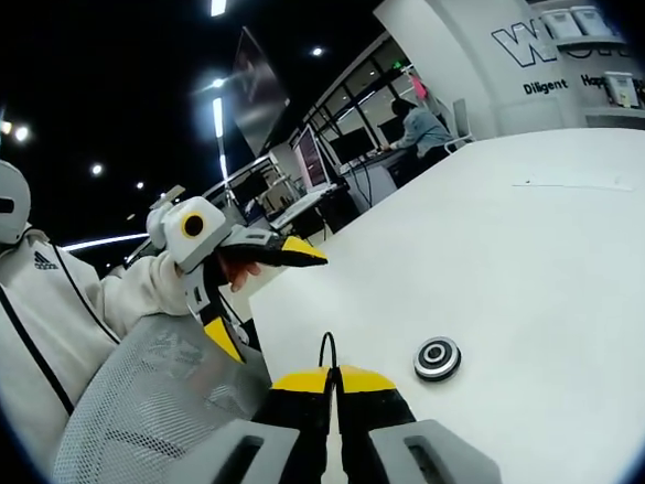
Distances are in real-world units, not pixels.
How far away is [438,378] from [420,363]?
0.073ft

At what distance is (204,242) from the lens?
23.4cm

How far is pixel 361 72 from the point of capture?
3.150 m

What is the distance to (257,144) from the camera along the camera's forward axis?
96.5 cm

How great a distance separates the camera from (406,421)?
5.4cm

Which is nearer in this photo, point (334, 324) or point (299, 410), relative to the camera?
point (299, 410)

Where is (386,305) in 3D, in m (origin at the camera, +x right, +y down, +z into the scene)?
(0.085, 0.084, 0.293)

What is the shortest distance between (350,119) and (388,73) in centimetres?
133.5

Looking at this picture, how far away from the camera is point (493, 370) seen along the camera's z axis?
0.131 metres

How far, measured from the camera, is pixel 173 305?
28.2 centimetres

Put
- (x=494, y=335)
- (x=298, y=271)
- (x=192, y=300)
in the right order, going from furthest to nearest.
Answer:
1. (x=298, y=271)
2. (x=192, y=300)
3. (x=494, y=335)

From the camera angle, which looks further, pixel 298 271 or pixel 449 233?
pixel 298 271

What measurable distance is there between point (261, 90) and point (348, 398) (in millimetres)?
848

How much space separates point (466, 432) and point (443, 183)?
2.073 feet

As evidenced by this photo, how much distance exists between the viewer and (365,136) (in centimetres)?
266.4

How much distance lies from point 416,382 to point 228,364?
9.74 inches

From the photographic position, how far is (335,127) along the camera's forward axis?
4363mm

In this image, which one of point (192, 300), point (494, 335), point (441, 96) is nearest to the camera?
point (494, 335)

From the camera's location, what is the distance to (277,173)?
5.100 m

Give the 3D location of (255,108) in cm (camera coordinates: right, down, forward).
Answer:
(-26.1, -52.1, 77.4)

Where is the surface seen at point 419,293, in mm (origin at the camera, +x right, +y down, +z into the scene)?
(124, 65, 276)

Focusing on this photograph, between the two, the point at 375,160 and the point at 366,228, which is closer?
the point at 366,228

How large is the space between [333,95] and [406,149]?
283.5 centimetres
